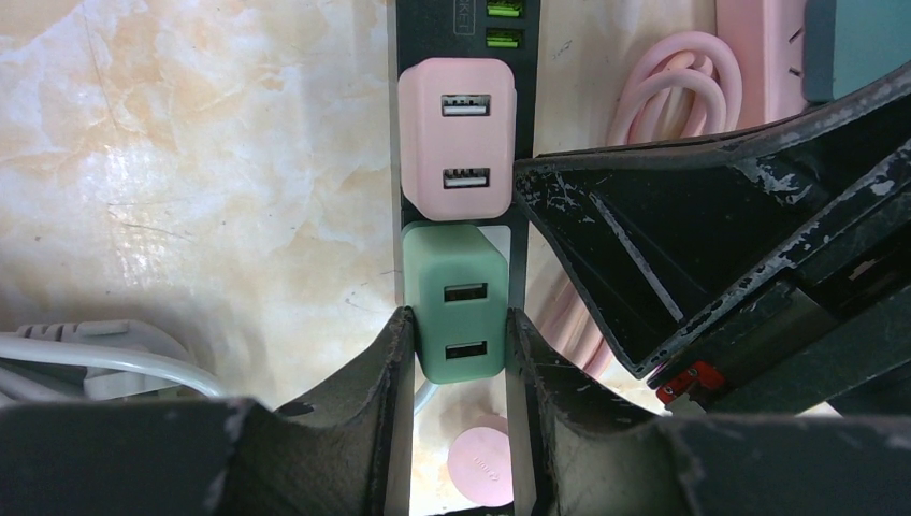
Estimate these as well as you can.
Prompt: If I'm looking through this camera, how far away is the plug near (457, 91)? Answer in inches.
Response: 4.4 inches.

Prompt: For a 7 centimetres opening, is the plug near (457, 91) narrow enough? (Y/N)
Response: Y.

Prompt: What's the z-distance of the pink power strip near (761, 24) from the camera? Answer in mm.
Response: 177 millimetres.

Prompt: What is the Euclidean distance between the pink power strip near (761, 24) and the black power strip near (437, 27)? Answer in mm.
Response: 128 millimetres.

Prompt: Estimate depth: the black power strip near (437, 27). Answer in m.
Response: 0.148 metres.

